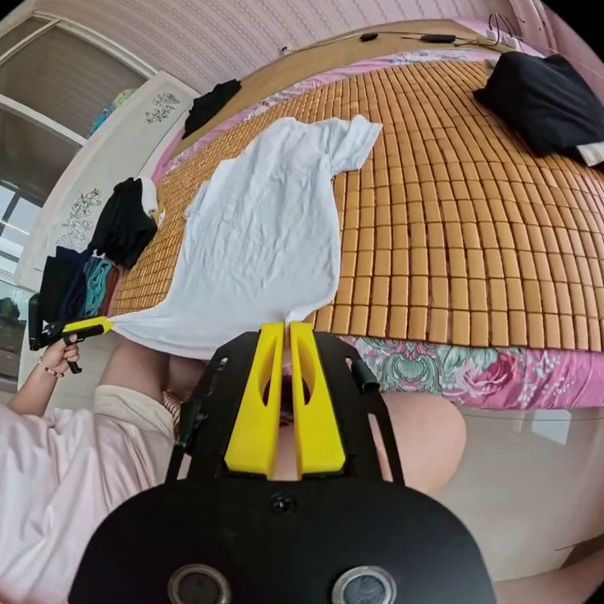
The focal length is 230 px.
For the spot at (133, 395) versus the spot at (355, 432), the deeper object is the spot at (133, 395).
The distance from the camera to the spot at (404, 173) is 32 cm.
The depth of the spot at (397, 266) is 28 cm.
